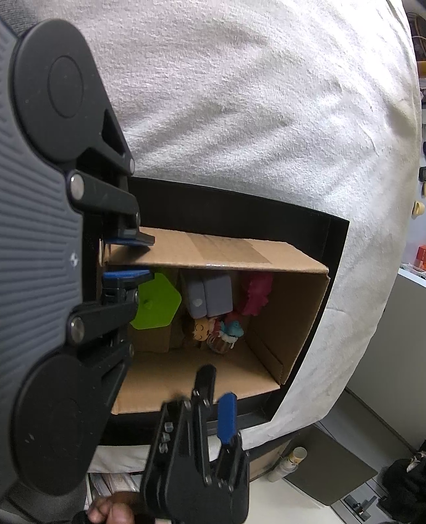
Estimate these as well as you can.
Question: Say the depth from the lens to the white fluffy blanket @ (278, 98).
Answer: It's roughly 0.247 m from the lens.

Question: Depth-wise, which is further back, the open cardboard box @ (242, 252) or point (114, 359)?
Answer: Probably the open cardboard box @ (242, 252).

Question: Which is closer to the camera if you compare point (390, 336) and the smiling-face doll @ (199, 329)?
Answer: The smiling-face doll @ (199, 329) is the nearer one.

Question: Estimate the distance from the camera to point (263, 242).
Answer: Point (263, 242) sits about 0.241 m away.

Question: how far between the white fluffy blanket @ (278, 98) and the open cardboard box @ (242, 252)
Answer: Best guess: 0.209 m.

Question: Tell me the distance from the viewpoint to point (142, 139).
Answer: The depth is 0.214 m.

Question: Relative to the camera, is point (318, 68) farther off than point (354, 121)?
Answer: No

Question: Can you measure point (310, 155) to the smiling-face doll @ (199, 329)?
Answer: It comes to 0.271 m.

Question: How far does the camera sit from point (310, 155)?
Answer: About 0.294 m from the camera.

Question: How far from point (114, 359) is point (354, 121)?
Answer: Approximately 0.463 m.

